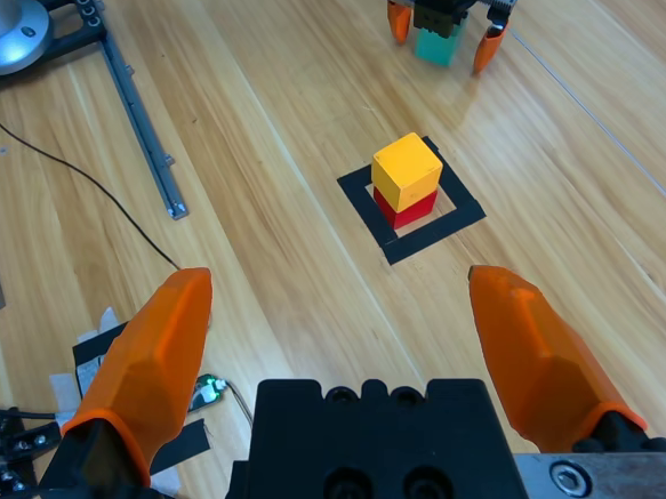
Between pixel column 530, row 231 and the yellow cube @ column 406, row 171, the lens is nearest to the yellow cube @ column 406, row 171.
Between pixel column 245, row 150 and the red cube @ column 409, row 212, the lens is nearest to the red cube @ column 409, row 212.
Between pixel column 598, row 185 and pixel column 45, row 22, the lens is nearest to pixel column 598, row 185.
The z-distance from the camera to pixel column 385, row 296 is 39 cm.
